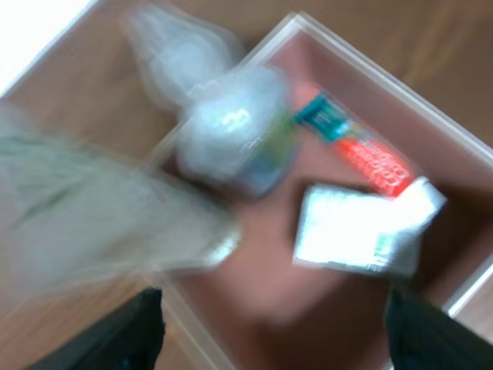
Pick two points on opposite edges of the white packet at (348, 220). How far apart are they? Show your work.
Real size: about 9.0 cm
Endpoints: (300, 214), (425, 230)
Size in the image = sqrt((425 - 300)^2 + (230 - 214)^2) = 126 px
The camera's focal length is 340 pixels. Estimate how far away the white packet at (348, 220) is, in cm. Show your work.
Depth = focal length * real size / size in the image = 340 * 9.0 / 126 = 24.3 cm
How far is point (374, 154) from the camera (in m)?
0.264
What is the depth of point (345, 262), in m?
0.243
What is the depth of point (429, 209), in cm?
24.6
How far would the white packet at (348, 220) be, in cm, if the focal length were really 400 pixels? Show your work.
Depth = focal length * real size / size in the image = 400 * 9.0 / 126 = 28.6 cm
